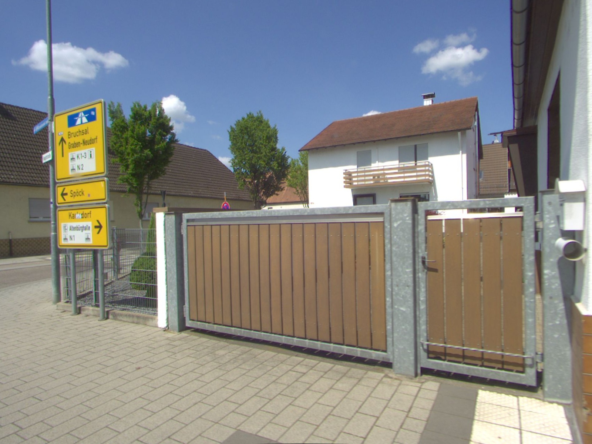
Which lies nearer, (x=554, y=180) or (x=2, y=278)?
(x=554, y=180)

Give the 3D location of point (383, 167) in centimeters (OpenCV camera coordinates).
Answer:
(550, -324, 2266)

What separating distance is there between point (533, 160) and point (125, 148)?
21.2 m

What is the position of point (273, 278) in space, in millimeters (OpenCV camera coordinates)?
(-267, 633, 4255)

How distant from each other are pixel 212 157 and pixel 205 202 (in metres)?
7.27

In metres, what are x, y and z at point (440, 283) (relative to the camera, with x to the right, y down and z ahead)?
(1.32, 0.54, 3.29)

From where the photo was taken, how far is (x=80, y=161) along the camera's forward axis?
5890mm

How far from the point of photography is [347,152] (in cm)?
2390

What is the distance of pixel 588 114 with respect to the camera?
240 cm

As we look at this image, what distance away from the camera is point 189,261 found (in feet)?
16.4

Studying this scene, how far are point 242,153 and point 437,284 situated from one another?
102 ft

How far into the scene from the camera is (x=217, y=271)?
4749mm

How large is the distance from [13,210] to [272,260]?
2169 cm

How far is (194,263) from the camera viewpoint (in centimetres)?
492

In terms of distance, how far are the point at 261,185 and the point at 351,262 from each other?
31.1 meters

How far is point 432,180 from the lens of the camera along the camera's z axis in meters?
21.2

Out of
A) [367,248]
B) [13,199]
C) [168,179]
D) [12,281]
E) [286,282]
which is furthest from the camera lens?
[168,179]

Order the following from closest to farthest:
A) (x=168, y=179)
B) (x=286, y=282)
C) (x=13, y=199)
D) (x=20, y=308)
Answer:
(x=286, y=282) < (x=20, y=308) < (x=13, y=199) < (x=168, y=179)

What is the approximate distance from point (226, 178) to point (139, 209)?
1432cm

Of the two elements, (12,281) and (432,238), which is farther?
(12,281)

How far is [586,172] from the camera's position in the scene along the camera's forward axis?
251cm

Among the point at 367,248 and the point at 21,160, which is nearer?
the point at 367,248

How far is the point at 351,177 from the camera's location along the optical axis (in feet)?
73.5
